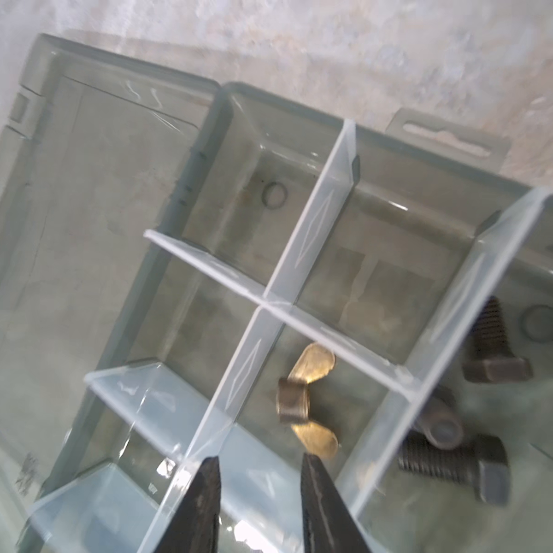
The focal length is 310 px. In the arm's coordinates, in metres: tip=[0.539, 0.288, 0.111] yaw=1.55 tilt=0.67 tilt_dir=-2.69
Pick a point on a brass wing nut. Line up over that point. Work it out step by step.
Brass wing nut: pixel (304, 392)
Spot straight below the gripper: (299, 421)
Error right in the picture: about 0.003 m
Error up in the picture: about 0.013 m
Picture right, in the arm's axes = (cos(yaw), sin(yaw)) = (cos(1.55), sin(1.55)) = (0.021, 1.000)
Picture up, in the arm's axes = (-sin(yaw), cos(yaw)) = (-1.000, 0.021)
Move = error right * picture right + error up * picture up = 0.003 * (0.021, 1.000) + 0.013 * (-1.000, 0.021) = (-0.013, 0.003) m
Goal = tip + move = (0.539, 0.288) + (-0.013, 0.003) = (0.526, 0.291) m
Length of the move = sqrt((-0.013)^2 + 0.003^2) = 0.013 m
Already lined up (within 0.02 m)? 0.013 < 0.02, so yes
